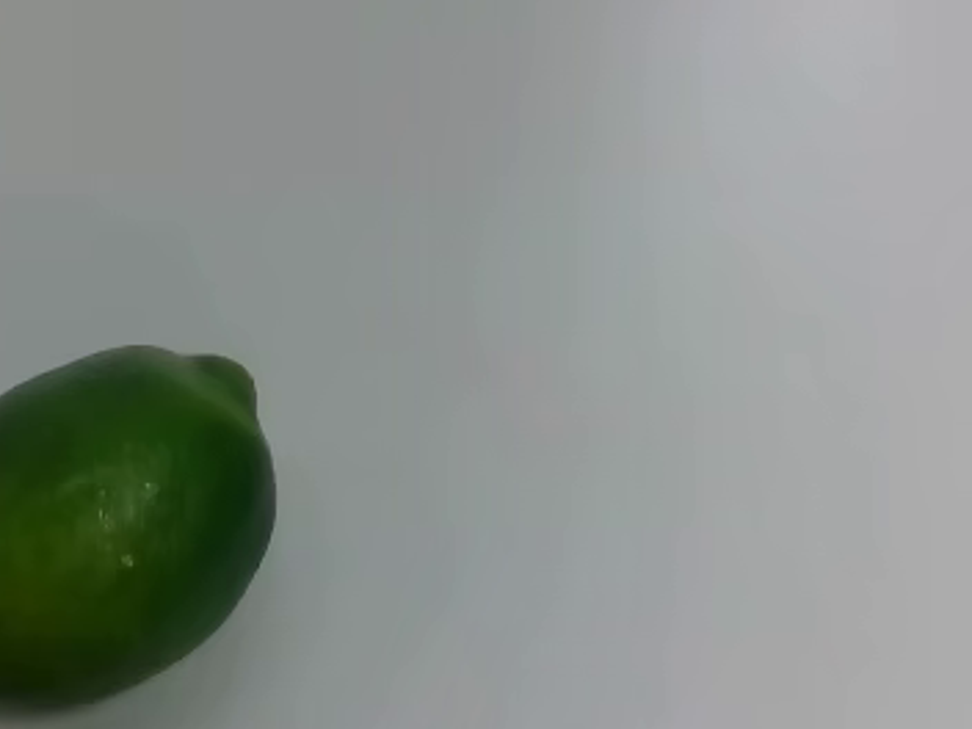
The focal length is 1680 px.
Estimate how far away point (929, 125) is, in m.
0.471
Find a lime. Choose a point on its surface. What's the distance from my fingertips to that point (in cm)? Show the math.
Where the fingertips would meet: at (399, 727), depth ≈ 12.0 cm
Lime: at (89, 523), depth ≈ 33.5 cm
Ahead = object depth - fingertip depth = 33.5 - 12.0 = 21.5 cm
Right of the fingertips ≈ -5.7 cm
Down from the fingertips ≈ 1.3 cm
Total distance = sqrt(ahead^2 + right^2 + down^2) = sqrt(21.5^2 + (-5.7)^2 + 1.3^2) = 22.3 cm
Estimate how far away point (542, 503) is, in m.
0.406
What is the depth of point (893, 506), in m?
0.407
